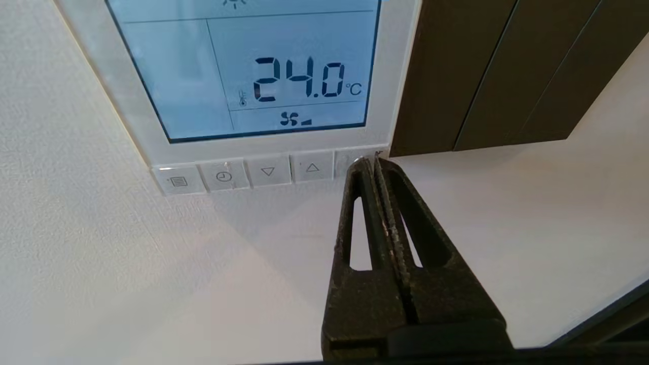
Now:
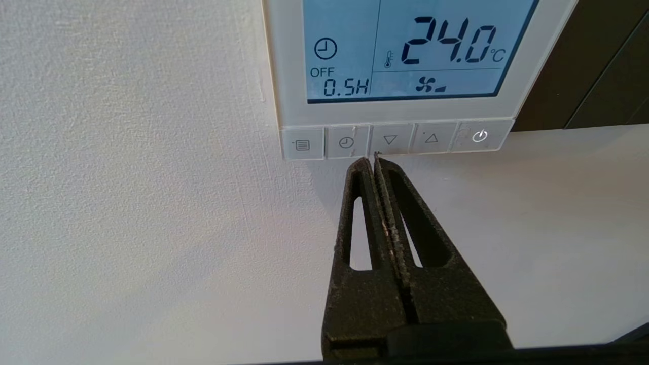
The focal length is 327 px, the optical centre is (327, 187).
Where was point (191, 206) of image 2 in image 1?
[94, 238]
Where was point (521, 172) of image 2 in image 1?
[430, 189]
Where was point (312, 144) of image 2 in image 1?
[188, 180]
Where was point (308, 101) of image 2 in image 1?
[170, 141]
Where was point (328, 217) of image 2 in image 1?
[243, 240]
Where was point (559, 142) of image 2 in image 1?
[460, 160]
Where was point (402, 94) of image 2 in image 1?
[268, 128]
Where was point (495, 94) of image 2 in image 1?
[364, 124]
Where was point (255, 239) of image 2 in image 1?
[172, 264]
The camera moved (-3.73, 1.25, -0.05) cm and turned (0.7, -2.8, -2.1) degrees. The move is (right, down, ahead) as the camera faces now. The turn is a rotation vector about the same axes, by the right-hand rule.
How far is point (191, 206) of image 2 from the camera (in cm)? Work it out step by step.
In image 1: (94, 238)
Lens distortion: small
Corrected for the turn = (94, 238) rotated by (-0.7, 2.8, 2.1) degrees = (115, 232)
Parallax in x = 115 − 191 = -76 px
Pixels from centre = 115 − 327 = -212 px
Depth = (focal length × move right − pixels from centre × move ahead) / parallax = (327 × (-3.73) − (-212) × (-0.05)) / (-76) = (-1219.71 − 10.6) / (-76) = -1230.31 / (-76) = 16.2 cm
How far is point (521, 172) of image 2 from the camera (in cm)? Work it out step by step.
In image 1: (430, 189)
Lens distortion: small
Corrected for the turn = (430, 189) rotated by (-0.7, 2.8, 2.1) degrees = (448, 197)
Parallax in x = 448 − 521 = -73 px
Pixels from centre = 448 − 327 = 121 px
Depth = (focal length × move right − pixels from centre × move ahead) / parallax = (327 × (-3.73) − 121 × (-0.05)) / (-73) = (-1219.71 − (-6.05)) / (-73) = -1213.66 / (-73) = 16.6 cm
